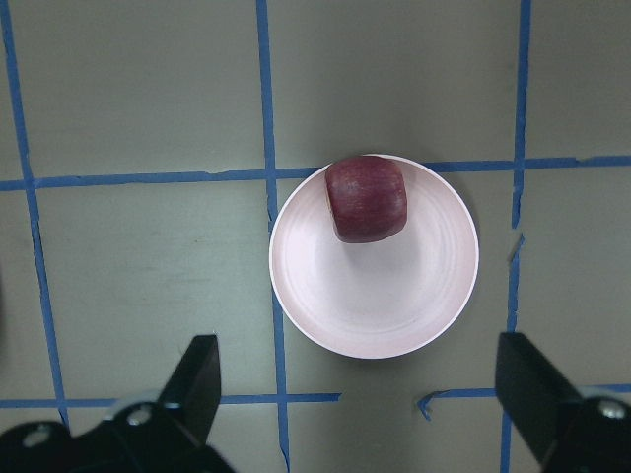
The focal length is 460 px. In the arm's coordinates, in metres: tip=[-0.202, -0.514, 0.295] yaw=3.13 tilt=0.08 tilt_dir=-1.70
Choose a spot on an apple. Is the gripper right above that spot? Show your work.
Apple: pixel (367, 196)
Where the gripper would land: (340, 243)
Error right in the image ~ 0.022 m
Error up in the image ~ 0.042 m
Image right, in the arm's axes = (cos(yaw), sin(yaw)) = (cos(3.13), sin(3.13)) = (-1.000, 0.012)
Image up, in the arm's axes = (-sin(yaw), cos(yaw)) = (-0.012, -1.000)
Move = error right * image right + error up * image up = 0.022 * (-1.000, 0.012) + 0.042 * (-0.012, -1.000) = (-0.023, -0.042) m
Goal = tip + move = (-0.202, -0.514) + (-0.023, -0.042) = (-0.225, -0.556) m
Length of the move = sqrt((-0.023)**2 + (-0.042)**2) = 0.048 m
Lined up (within 0.02 m)? 0.048 >= 0.02, so no
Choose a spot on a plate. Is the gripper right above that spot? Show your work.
Plate: pixel (378, 300)
Where the gripper would land: (340, 243)
Error right in the image ~ 0.039 m
Error up in the image ~ -0.066 m
Image right, in the arm's axes = (cos(yaw), sin(yaw)) = (cos(3.13), sin(3.13)) = (-1.000, 0.012)
Image up, in the arm's axes = (-sin(yaw), cos(yaw)) = (-0.012, -1.000)
Move = error right * image right + error up * image up = 0.039 * (-1.000, 0.012) + (-0.066) * (-0.012, -1.000) = (-0.038, 0.066) m
Goal = tip + move = (-0.202, -0.514) + (-0.038, 0.066) = (-0.240, -0.448) m
Length of the move = sqrt((-0.038)**2 + 0.066**2) = 0.076 m
Lined up (within 0.02 m)? 0.076 >= 0.02, so no
